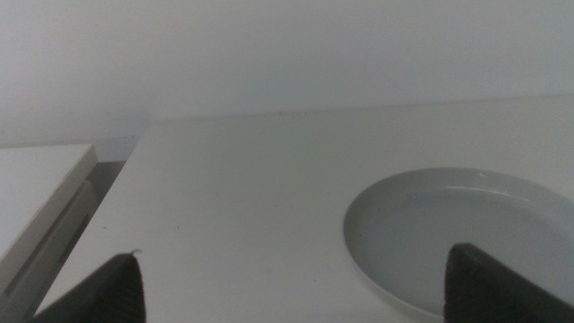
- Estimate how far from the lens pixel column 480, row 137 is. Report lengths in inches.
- It's about 20.9 inches away.
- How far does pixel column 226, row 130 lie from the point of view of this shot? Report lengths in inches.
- 23.8 inches from the camera.
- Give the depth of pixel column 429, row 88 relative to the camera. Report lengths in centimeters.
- It's 62.3 centimeters away.
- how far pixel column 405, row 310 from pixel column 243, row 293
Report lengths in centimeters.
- Around 11.3 centimeters.
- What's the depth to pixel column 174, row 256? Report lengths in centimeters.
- Roughly 39.8 centimeters from the viewpoint.
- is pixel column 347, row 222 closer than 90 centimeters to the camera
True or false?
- True
